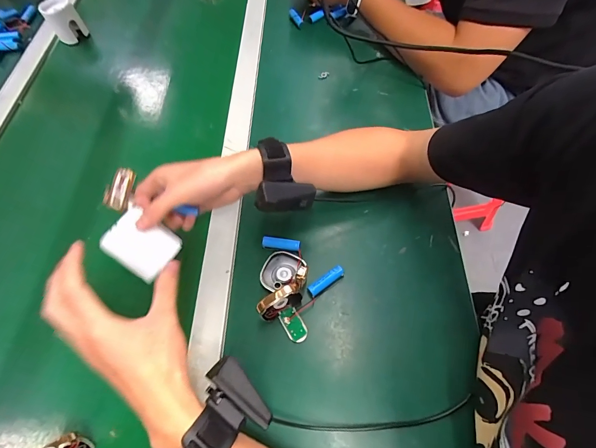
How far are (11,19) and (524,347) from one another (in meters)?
1.100

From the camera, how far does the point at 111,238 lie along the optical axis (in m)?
0.339

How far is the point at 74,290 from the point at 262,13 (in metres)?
0.653

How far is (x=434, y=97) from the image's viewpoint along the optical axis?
2.251 ft

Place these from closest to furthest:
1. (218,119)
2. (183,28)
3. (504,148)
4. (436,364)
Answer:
(504,148) < (436,364) < (183,28) < (218,119)

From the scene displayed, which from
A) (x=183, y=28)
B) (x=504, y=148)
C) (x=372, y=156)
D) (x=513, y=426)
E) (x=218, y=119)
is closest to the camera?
(x=513, y=426)

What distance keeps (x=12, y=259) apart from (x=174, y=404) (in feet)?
1.574

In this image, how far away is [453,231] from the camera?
0.441m

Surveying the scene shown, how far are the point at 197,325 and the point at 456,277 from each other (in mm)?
325

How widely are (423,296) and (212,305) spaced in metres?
0.261

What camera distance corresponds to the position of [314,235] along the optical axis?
453 mm

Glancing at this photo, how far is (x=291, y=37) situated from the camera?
0.678 m

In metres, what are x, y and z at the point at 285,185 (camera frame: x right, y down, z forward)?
(-0.015, -0.044, 0.379)

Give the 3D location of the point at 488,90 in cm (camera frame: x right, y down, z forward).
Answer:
(38.8, -27.2, 67.4)

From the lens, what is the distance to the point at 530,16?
18.66 inches

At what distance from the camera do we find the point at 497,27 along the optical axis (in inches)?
19.06

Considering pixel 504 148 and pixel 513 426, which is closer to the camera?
pixel 513 426

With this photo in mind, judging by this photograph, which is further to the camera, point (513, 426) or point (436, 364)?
point (436, 364)

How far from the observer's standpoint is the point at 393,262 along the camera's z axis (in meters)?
0.435

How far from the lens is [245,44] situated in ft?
2.152

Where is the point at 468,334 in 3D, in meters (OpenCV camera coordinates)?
(0.192, 0.124, 0.373)

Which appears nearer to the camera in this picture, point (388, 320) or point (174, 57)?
point (388, 320)

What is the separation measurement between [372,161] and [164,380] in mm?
320
